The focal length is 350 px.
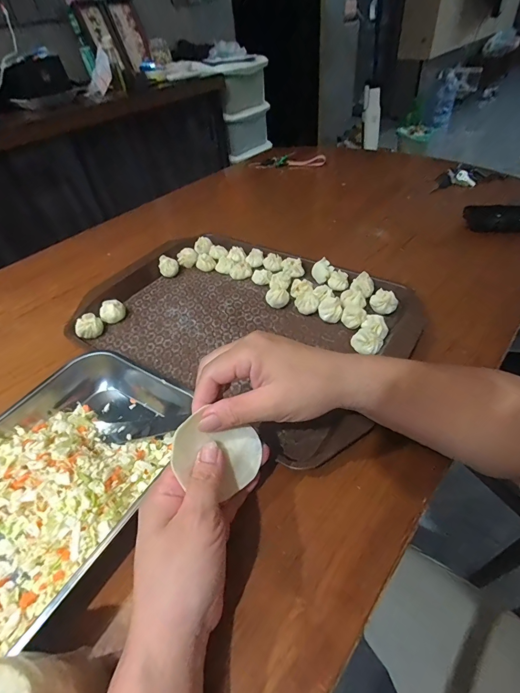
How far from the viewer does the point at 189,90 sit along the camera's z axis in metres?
1.506

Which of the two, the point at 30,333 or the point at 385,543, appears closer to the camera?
the point at 385,543

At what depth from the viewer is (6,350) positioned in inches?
18.69

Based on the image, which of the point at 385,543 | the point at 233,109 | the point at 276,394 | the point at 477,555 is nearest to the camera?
the point at 276,394

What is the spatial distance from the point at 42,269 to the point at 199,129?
139.4 centimetres

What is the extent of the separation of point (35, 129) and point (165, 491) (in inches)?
57.49

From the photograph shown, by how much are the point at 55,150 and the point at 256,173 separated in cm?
91.4

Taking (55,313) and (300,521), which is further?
(55,313)

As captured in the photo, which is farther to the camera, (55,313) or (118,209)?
(118,209)

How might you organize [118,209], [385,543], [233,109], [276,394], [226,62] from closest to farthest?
1. [276,394]
2. [385,543]
3. [118,209]
4. [226,62]
5. [233,109]

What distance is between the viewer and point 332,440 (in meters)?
0.329

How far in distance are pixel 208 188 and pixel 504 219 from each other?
0.602 meters

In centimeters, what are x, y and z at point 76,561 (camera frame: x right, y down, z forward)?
(-13.5, 15.8, 25.8)

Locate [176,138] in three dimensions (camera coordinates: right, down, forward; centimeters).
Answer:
(-39.5, -98.2, 163.8)

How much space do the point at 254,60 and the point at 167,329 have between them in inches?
68.68

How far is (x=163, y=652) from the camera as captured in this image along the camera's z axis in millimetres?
182

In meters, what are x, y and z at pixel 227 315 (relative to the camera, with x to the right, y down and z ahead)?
(-0.044, -0.042, 0.470)

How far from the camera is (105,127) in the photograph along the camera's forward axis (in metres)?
1.330

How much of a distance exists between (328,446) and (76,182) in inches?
57.30

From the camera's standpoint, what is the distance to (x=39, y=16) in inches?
51.40

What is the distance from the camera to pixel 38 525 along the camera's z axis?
0.947 ft

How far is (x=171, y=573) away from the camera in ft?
0.643

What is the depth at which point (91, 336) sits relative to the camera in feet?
1.512
